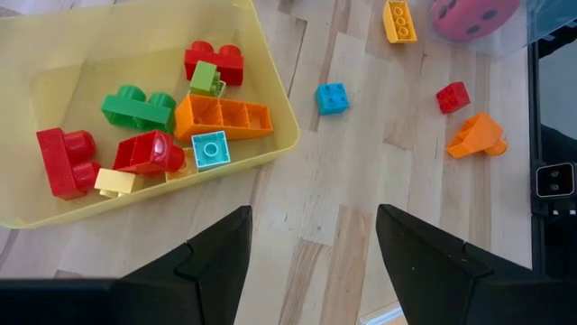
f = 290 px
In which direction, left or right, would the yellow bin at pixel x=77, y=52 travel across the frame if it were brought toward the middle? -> right
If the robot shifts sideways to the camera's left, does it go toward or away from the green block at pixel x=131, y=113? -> toward
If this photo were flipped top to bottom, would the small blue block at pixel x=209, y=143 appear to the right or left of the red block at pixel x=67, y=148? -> right
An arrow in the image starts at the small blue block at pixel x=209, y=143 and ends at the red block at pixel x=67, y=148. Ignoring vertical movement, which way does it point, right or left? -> left
